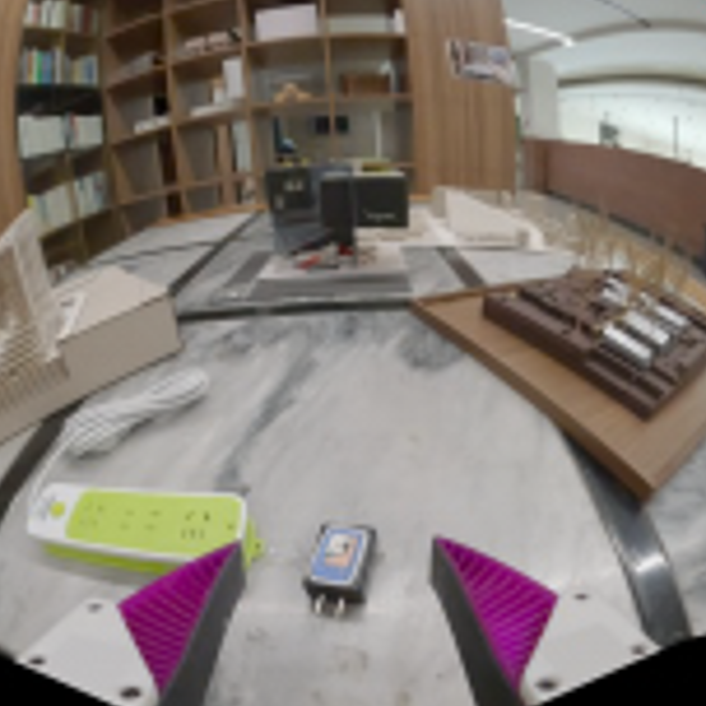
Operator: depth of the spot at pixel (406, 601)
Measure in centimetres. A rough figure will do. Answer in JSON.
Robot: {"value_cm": 22}
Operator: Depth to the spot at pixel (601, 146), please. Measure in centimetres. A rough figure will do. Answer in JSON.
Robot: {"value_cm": 473}
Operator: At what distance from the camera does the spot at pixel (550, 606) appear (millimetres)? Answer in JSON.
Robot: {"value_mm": 89}
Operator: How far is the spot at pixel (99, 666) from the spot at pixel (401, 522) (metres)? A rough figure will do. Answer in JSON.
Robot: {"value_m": 0.25}
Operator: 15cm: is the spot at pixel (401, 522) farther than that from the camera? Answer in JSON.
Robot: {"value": true}
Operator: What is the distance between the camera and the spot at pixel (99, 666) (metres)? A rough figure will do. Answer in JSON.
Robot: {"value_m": 0.06}
